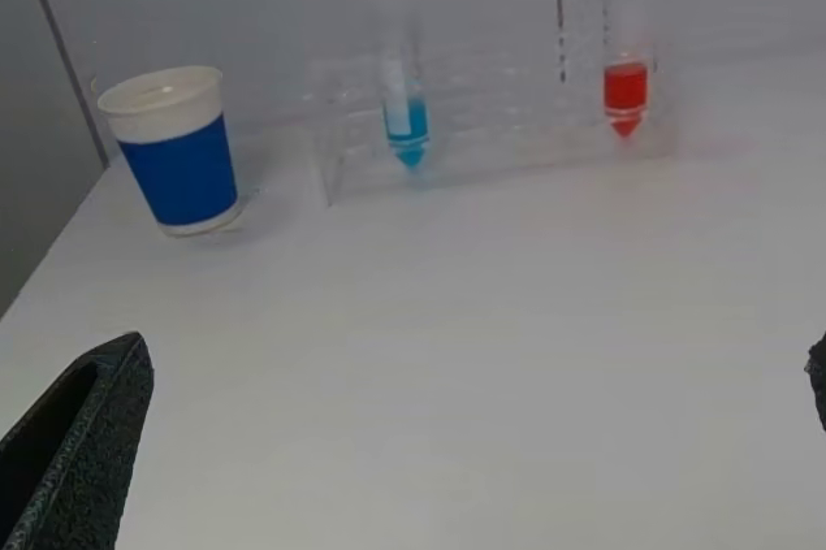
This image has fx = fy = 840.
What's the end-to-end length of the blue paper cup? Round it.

4 inches

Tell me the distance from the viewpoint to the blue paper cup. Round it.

20 inches

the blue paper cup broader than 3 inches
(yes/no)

No

